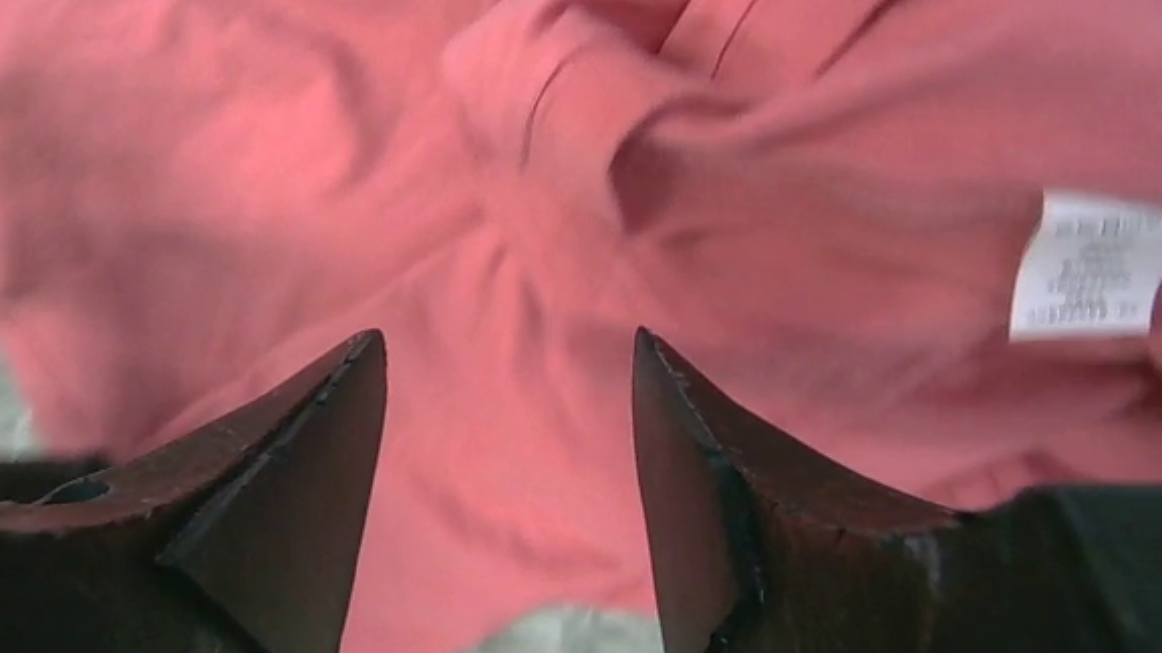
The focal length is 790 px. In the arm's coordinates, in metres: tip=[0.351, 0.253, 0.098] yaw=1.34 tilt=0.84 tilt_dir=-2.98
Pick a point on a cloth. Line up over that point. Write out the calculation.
Cloth: at (730, 63)
Going straight down, the gripper lands at: (592, 310)
Gap right in the picture ~ 0.034 m
Gap up in the picture ~ 0.054 m
Picture right, in the arm's axes = (cos(yaw), sin(yaw)) = (cos(1.34), sin(1.34)) = (0.229, 0.973)
Picture up, in the arm's axes = (-sin(yaw), cos(yaw)) = (-0.973, 0.229)
Move = gap right * picture right + gap up * picture up = 0.034 * (0.229, 0.973) + 0.054 * (-0.973, 0.229) = (-0.045, 0.045) m
Target = tip + move = (0.351, 0.253) + (-0.045, 0.045) = (0.306, 0.298) m
Length of the move = sqrt((-0.045)**2 + 0.045**2) = 0.064 m
Lined up to begin with (within 0.02 m)? 0.064 >= 0.02, so no
